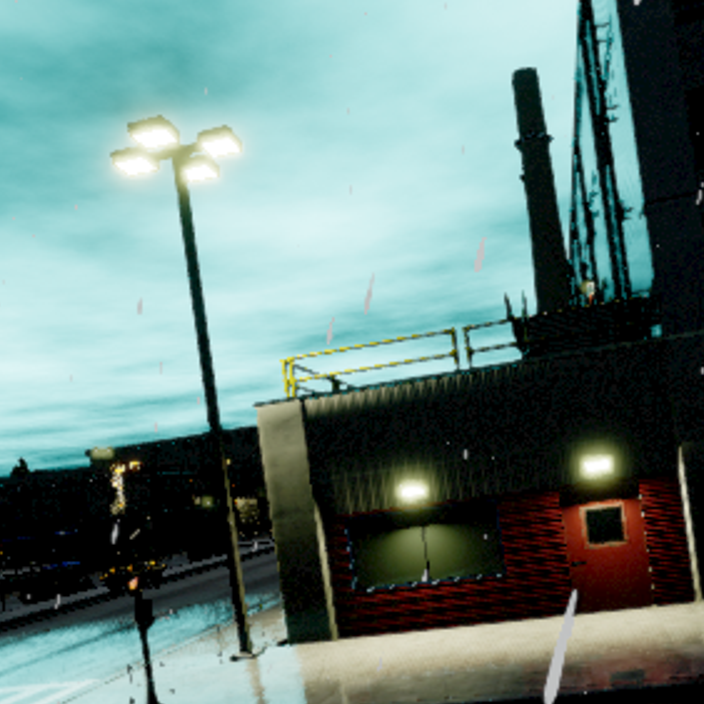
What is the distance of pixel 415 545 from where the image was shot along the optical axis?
15453 millimetres

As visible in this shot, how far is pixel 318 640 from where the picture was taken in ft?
50.3

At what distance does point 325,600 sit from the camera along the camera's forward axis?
1542 centimetres

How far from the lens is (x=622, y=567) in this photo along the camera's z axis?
14.4m

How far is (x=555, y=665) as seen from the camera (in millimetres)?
1687

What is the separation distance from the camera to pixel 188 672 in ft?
46.7

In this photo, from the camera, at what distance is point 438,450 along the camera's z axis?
15.5 m

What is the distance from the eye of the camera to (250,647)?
15.0 meters

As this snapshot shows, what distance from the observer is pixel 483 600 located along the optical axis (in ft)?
48.6
